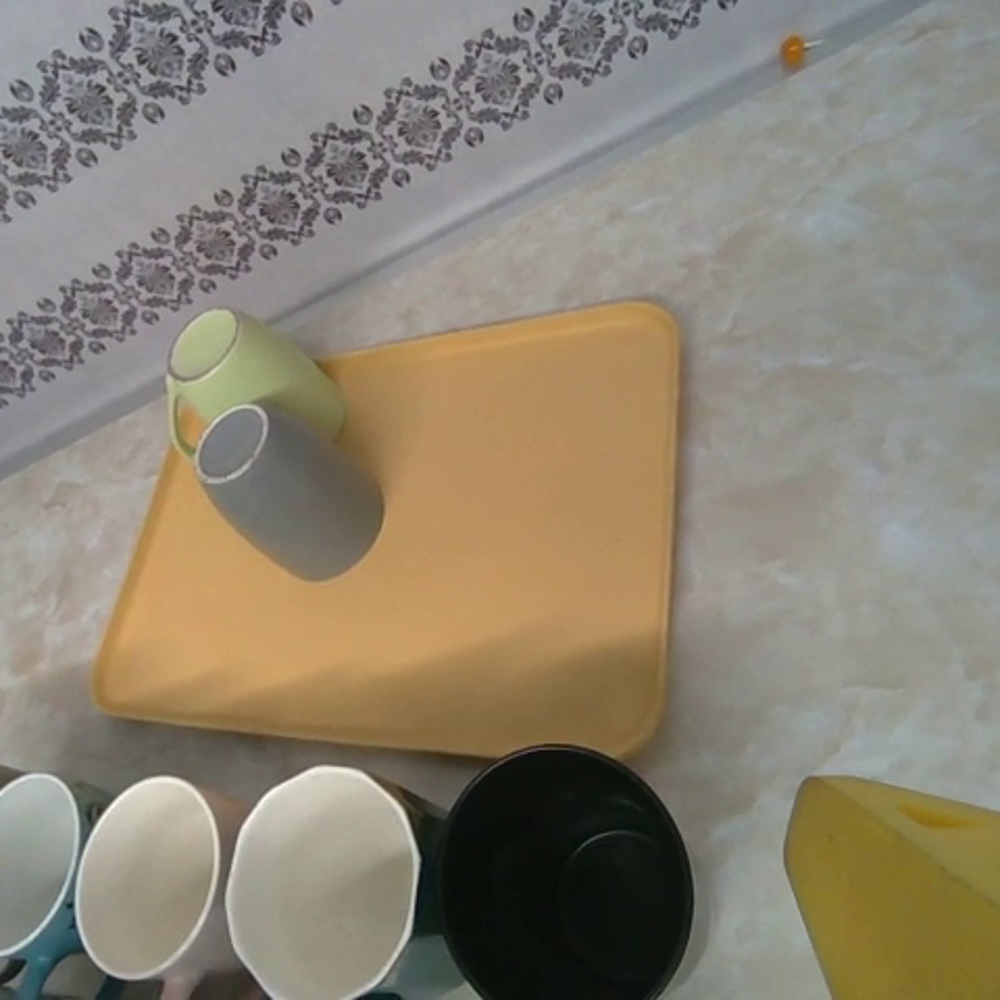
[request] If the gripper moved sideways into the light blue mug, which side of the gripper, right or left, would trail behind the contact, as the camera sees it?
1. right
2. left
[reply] 1
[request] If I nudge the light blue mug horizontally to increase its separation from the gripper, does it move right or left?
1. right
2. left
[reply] 2
